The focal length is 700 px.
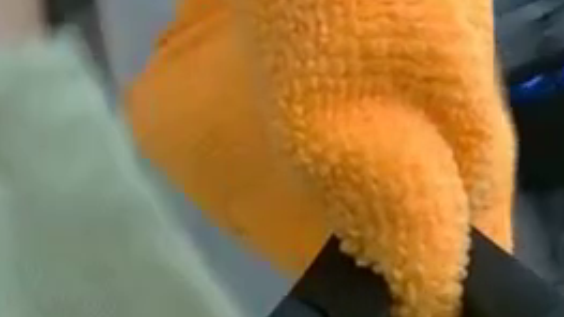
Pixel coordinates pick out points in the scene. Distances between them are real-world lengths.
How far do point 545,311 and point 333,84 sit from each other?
0.038 meters

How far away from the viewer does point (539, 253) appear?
2741mm

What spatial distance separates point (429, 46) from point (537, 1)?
3.216 m

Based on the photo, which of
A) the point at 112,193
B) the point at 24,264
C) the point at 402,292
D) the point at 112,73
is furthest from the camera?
the point at 112,73

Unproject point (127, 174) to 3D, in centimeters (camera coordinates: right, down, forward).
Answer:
(-5.0, 0.5, 23.0)

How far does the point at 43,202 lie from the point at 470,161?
0.156m

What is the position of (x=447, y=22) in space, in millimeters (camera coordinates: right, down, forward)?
(22, -18, 91)

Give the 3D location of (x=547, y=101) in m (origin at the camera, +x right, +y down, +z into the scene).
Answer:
(1.059, -0.226, 2.699)

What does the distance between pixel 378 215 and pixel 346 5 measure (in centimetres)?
2.8

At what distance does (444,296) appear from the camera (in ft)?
0.256

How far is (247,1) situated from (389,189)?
34 mm

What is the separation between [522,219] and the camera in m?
2.729

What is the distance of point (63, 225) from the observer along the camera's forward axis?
0.213 metres

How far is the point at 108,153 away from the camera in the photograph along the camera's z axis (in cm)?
23.0

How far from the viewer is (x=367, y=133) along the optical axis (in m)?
0.086

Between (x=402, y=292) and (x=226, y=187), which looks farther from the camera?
(x=226, y=187)

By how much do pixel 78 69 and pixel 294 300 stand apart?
186 mm

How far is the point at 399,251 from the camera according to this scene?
0.258 ft

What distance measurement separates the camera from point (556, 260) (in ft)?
9.335

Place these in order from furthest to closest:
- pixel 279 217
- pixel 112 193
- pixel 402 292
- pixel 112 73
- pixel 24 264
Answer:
pixel 112 73
pixel 112 193
pixel 24 264
pixel 279 217
pixel 402 292

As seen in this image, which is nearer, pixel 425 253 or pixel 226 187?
pixel 425 253

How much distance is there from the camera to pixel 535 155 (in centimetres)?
275.3

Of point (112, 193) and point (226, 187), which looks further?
point (112, 193)
